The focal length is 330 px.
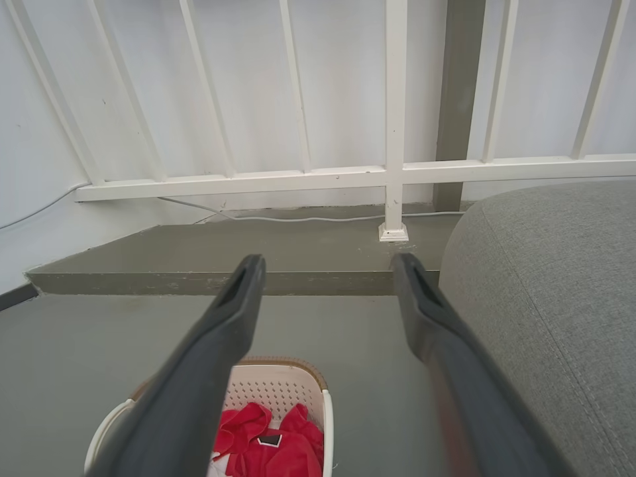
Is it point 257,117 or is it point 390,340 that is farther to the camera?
point 257,117

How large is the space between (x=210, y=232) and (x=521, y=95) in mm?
926

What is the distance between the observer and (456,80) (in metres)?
0.80

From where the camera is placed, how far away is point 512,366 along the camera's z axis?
0.907 ft

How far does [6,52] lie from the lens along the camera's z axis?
26.82 inches

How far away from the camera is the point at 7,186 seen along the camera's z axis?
0.78 metres

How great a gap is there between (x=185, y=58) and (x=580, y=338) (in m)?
1.03

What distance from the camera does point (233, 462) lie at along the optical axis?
447mm

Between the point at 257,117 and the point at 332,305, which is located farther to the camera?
the point at 257,117

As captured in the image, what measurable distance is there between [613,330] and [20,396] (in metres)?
0.94

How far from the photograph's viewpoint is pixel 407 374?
582 mm

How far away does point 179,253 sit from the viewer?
2.924 ft

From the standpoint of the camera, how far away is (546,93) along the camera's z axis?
0.81 meters

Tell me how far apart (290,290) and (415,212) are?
443 millimetres

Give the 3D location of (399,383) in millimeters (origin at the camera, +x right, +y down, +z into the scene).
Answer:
(143, 253, 568)

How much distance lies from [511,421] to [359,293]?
28.25 inches

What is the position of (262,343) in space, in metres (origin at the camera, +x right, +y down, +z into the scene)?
(-0.116, 0.219, 0.679)

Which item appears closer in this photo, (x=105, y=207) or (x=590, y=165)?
(x=590, y=165)

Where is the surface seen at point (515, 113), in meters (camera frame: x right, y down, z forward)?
(0.519, -0.329, 0.844)

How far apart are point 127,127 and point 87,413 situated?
0.71 metres

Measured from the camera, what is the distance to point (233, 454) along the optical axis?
45.6 centimetres
